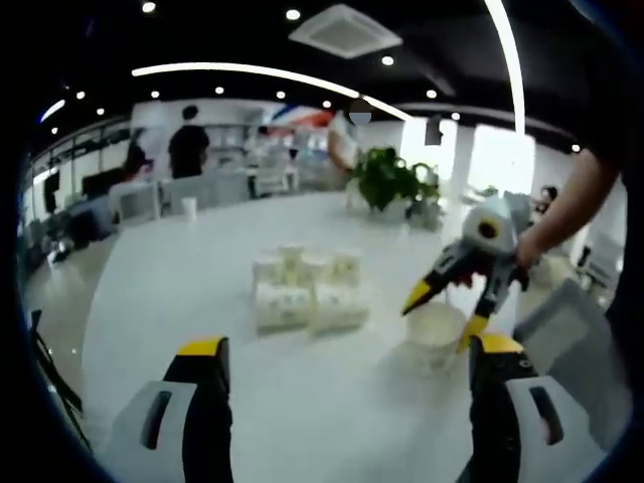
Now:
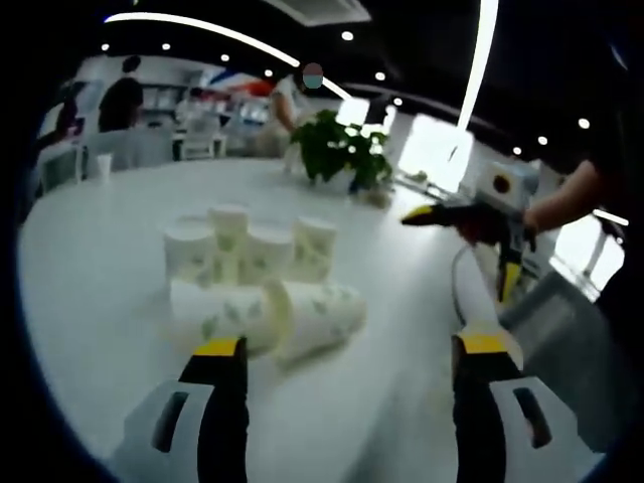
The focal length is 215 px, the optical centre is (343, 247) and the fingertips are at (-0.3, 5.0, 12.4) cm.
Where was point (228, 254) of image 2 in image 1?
[291, 271]
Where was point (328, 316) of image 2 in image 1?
[339, 306]
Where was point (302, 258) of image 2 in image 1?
[339, 274]
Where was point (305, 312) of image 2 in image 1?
[325, 302]
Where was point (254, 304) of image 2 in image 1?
[300, 296]
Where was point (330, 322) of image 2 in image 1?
[342, 310]
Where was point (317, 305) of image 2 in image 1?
[334, 299]
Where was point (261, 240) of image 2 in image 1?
[308, 263]
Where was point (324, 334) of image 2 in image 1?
[338, 317]
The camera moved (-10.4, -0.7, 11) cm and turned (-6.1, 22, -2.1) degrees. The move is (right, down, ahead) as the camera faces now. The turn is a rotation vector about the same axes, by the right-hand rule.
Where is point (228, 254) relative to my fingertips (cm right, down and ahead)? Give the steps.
Same point in image 1: (291, 271)
Lens distortion: too large to triangulate
Depth by eye ≈ 20.6 cm
Right of the camera ≈ -12.3 cm
Down from the camera ≈ 0.7 cm
From the fingertips = (right, down, depth) - fingertips = (-12.3, 0.7, 20.6) - (-0.3, 5.0, 12.4) = (-12.0, -4.3, 8.2) cm
Between the fingers? no
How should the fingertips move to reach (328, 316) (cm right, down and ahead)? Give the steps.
Same point in image 1: (339, 306)
Lens distortion: small
With the camera's turn undone = (339, 306) rotated by (6.1, -22, 2.1) degrees = (251, 284)
Parallax in x = 251 - 328 = -77 px
Pixels from centre = 251 - 343 = -92 px
Depth = (focal length × move right - pixels from centre × move ahead) / parallax = (215 × (-10.4) - (-92) × 11) / (-77) = (-2236 - (-1012)) / (-77) = -1224 / (-77) = 15.9 cm
Right of the camera ≈ -1.2 cm
Down from the camera ≈ 5.3 cm
From the fingertips = (right, down, depth) - fingertips = (-1.2, 5.3, 15.9) - (-0.3, 5.0, 12.4) = (-0.9, 0.3, 3.5) cm
Between the fingers? no
